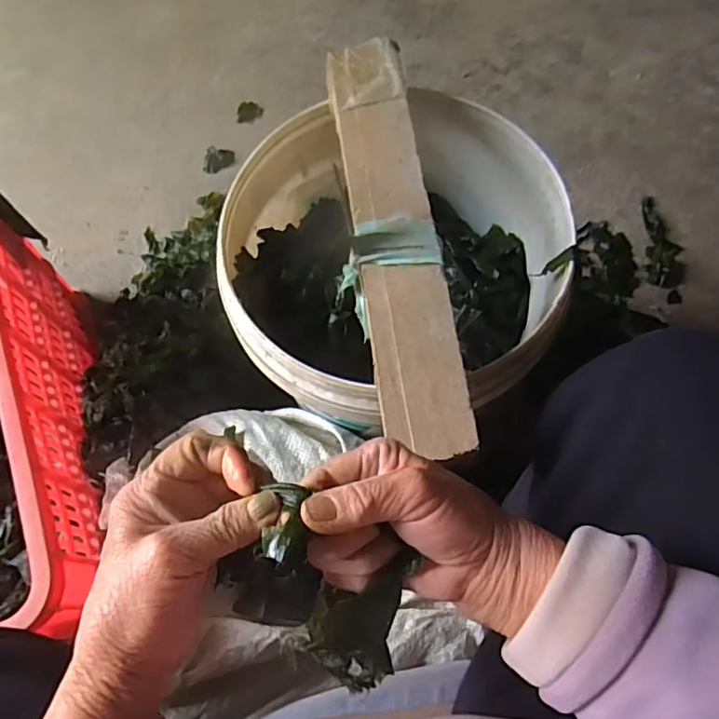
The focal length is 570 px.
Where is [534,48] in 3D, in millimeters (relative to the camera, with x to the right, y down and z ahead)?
(327, -581, 1074)

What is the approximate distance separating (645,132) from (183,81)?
833 mm

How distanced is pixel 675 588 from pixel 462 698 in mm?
196

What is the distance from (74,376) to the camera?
29.23 inches

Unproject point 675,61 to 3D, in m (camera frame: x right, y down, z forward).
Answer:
(0.578, -0.546, 1.050)

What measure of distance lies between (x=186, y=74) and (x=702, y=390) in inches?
41.46

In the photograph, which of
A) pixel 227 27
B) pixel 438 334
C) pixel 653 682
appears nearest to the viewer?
pixel 653 682

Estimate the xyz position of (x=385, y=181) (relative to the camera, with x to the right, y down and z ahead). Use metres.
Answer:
(0.020, -0.141, 0.456)

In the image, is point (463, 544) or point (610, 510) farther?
point (610, 510)

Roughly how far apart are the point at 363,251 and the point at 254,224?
191 mm

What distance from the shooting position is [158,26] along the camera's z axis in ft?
3.727

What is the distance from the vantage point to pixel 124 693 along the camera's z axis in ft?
0.804

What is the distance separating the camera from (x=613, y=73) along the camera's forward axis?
1047 mm

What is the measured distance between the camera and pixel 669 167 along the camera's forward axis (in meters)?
0.964

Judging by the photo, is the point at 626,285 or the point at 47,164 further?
the point at 47,164

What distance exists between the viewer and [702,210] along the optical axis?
3.020ft

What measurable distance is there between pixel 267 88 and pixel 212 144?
16.7cm

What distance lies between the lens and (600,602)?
262 millimetres

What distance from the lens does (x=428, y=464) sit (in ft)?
0.964

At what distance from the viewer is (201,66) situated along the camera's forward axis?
42.39 inches

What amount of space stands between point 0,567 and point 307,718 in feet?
1.223

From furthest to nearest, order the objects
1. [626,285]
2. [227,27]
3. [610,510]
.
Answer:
[227,27] > [626,285] > [610,510]

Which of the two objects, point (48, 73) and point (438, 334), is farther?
point (48, 73)
